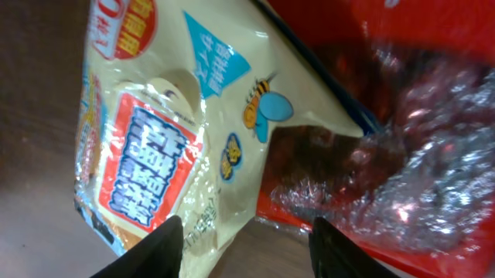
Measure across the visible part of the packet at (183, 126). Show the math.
Actual size ≈ 10.2 cm
Edge pixels: (88, 31), (257, 200)
Size in pixels = √((257 − 88)² + (200 − 31)²) = 239 px
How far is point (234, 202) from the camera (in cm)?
10.0
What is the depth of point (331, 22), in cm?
10.4
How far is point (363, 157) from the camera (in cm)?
11.5
